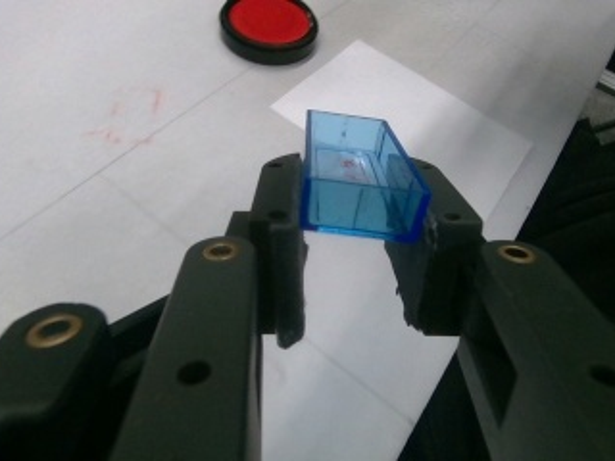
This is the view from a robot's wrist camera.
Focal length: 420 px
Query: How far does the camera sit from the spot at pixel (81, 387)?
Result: 5.5 cm
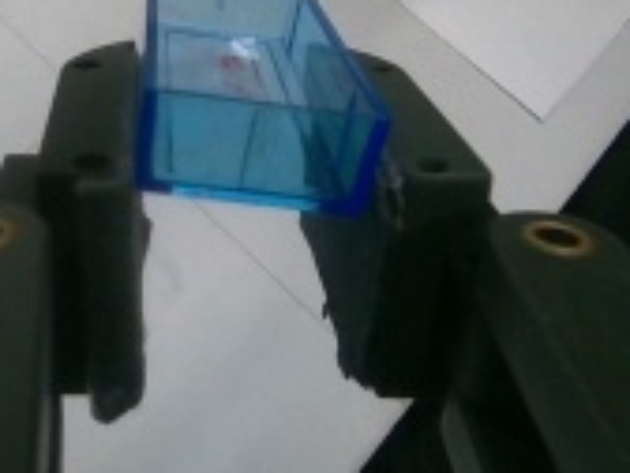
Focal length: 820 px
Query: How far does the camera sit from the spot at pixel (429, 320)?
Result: 9.6 cm
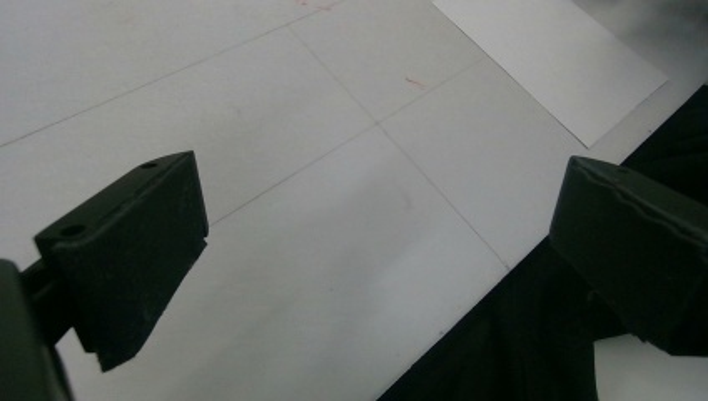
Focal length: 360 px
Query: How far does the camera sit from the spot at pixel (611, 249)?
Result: 6.9 cm
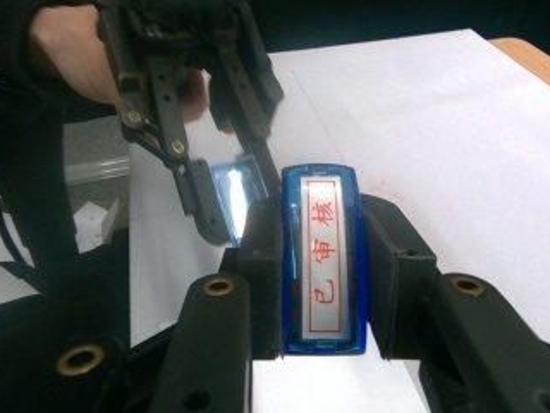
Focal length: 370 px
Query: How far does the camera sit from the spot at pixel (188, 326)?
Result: 6.1 cm
